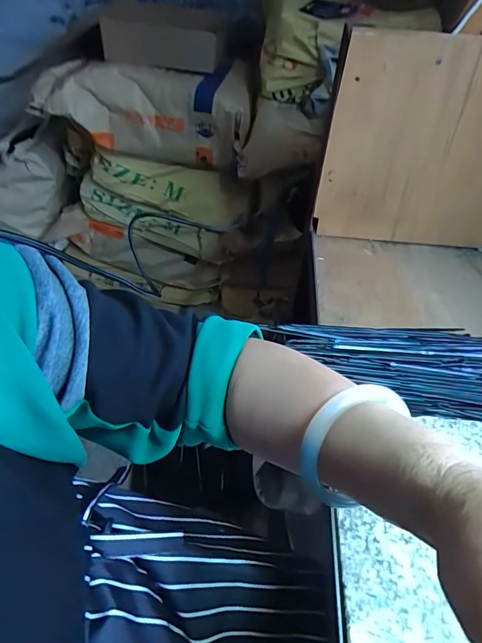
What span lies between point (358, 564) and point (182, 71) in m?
1.07

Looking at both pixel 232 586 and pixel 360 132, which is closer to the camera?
pixel 232 586

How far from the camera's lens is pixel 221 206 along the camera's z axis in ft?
3.76

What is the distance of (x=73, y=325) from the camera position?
0.24 m

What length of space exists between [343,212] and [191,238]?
64.4cm

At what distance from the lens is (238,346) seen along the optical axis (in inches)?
11.44

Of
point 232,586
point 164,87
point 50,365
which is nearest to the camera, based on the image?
point 50,365

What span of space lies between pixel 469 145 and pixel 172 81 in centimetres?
66.3

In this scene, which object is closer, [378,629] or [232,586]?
[378,629]

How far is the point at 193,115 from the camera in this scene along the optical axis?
97.0 cm

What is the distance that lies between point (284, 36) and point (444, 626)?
104.7 centimetres

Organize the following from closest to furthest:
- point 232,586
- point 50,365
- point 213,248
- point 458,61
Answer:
point 50,365 < point 232,586 < point 458,61 < point 213,248

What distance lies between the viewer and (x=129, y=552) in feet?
1.24

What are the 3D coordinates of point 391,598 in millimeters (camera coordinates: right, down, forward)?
(116, 213, 321)

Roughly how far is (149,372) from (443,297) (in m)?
0.53

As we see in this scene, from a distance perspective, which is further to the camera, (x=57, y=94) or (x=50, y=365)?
(x=57, y=94)

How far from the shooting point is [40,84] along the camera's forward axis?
0.99 m

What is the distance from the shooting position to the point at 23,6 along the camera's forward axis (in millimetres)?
1268

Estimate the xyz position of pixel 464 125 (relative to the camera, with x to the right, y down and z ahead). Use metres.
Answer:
(0.308, -0.270, 0.575)

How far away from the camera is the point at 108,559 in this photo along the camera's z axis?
367mm

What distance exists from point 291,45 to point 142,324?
88.6 cm

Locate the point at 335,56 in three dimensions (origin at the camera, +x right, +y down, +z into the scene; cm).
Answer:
(19.5, -54.5, 86.0)

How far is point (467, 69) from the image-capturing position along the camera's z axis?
0.51m
